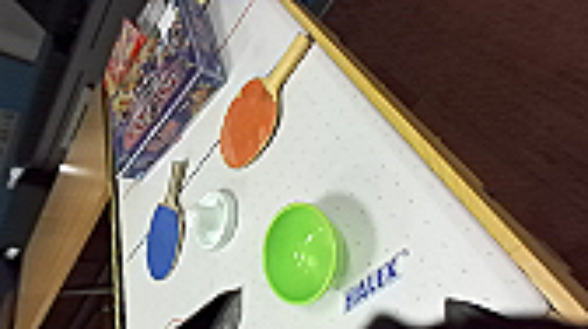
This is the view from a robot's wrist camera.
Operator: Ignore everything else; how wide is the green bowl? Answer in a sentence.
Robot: It measures about 3.5 inches.
